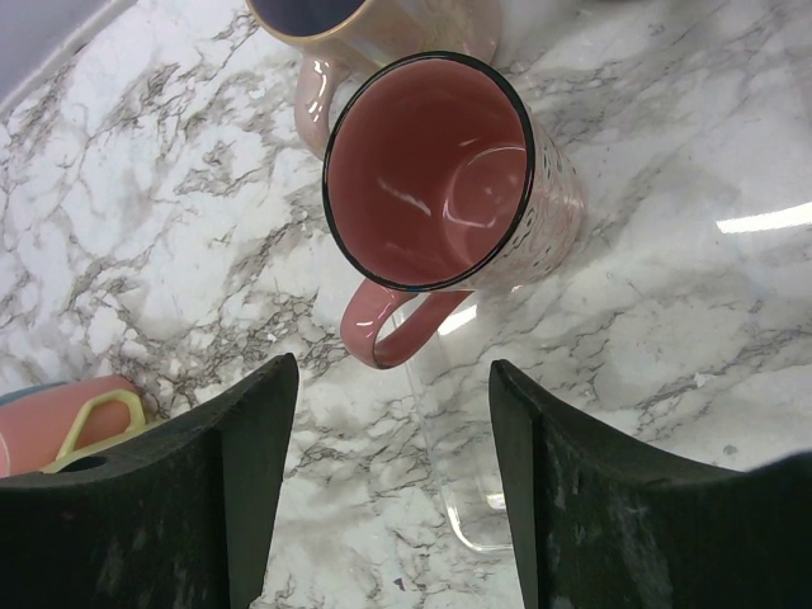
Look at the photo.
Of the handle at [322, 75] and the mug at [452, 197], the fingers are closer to the handle.
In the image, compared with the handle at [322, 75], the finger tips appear lower.
